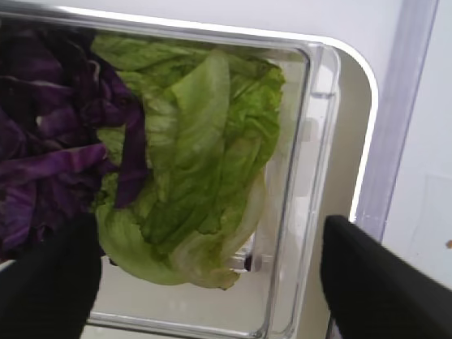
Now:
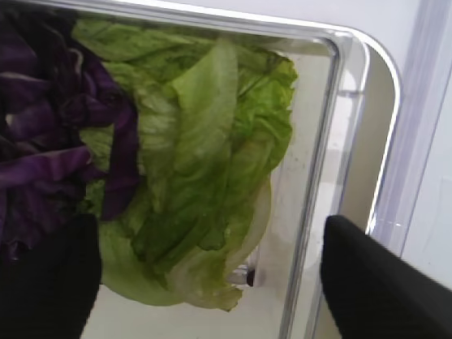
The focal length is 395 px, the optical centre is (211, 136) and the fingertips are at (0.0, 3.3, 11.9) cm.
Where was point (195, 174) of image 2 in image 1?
[193, 167]
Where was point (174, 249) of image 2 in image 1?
[175, 232]
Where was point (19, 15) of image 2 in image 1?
[47, 33]
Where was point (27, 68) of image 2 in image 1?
[54, 77]
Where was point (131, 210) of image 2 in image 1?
[141, 200]
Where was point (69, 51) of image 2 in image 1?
[88, 62]
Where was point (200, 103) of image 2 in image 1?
[196, 105]
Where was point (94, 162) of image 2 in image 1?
[109, 157]
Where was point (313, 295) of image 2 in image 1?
[298, 274]
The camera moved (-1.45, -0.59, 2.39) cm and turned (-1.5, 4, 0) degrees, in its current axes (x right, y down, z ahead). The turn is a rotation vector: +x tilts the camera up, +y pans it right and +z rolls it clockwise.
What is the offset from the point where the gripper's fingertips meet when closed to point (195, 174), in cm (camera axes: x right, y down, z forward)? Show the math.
Same point in image 1: (193, 167)
Lens distortion: small
Without the rotation = (193, 167) rotated by (1.5, -4, 0) degrees = (165, 157)
Shift in x = 165 - 195 = -30 px
Pixels from centre = 165 - 211 = -46 px
Depth = (focal length * move right - pixels from centre * move ahead) / shift = (395 * (-1.45) - (-46) * 2.39) / (-30) = (-572.75 - (-109.94)) / (-30) = -462.81 / (-30) = 15.4 cm
Right of the camera = (x - centre x) * depth / focal length = (195 - 211) * 15.4 / 395 = -0.6 cm
Down from the camera = (y - centre y) * depth / focal length = (174 - 136) * 15.4 / 395 = 1.5 cm
From the fingertips = (right, down, depth) - fingertips = (-0.6, 1.5, 15.4) - (0.0, 3.3, 11.9) = (-0.6, -1.8, 3.5) cm
Between the fingers? no
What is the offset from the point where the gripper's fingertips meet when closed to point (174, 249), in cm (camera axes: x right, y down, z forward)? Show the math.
Same point in image 1: (175, 232)
Lens distortion: small
Without the rotation = (175, 232) rotated by (1.5, -4, 0) degrees = (147, 222)
Shift in x = 147 - 174 = -27 px
Pixels from centre = 147 - 211 = -64 px
Depth = (focal length * move right - pixels from centre * move ahead) / shift = (395 * (-1.45) - (-64) * 2.39) / (-27) = (-572.75 - (-152.96)) / (-27) = -419.79 / (-27) = 15.5 cm
Right of the camera = (x - centre x) * depth / focal length = (174 - 211) * 15.5 / 395 = -1.5 cm
Down from the camera = (y - centre y) * depth / focal length = (249 - 136) * 15.5 / 395 = 4.4 cm
From the fingertips = (right, down, depth) - fingertips = (-1.5, 4.4, 15.5) - (0.0, 3.3, 11.9) = (-1.5, 1.1, 3.6) cm
Between the fingers? no
